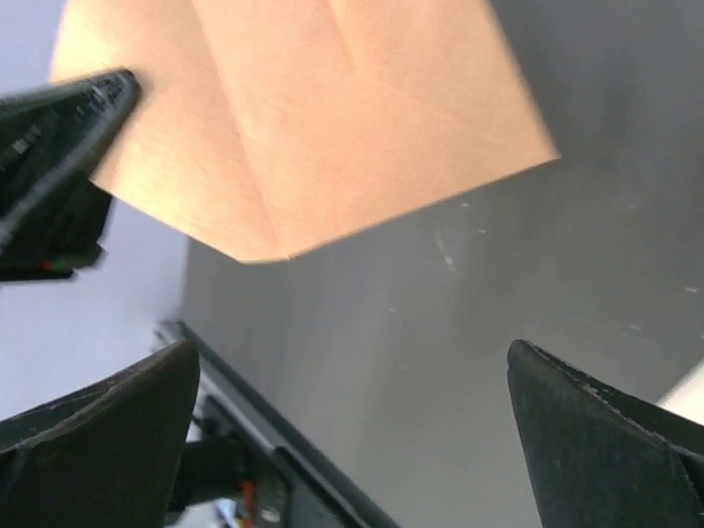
1. Find the distance between the envelope seen at 313,90 and the camera.
20.5 cm.
2. does the point at 407,276 sit further than 10 cm away from the lens
Yes.
3. Could you work out the distance between the point at 407,276 and the envelope seen at 313,90?
17.6 cm.
4. Does the point at 601,332 sit beyond the 10 cm mark from the camera?
Yes.
5. Please tell me the depth of the point at 687,77 as seen from the camera.
22.0 cm.
6. Camera-to-point at 271,248 range?
20.1 cm.
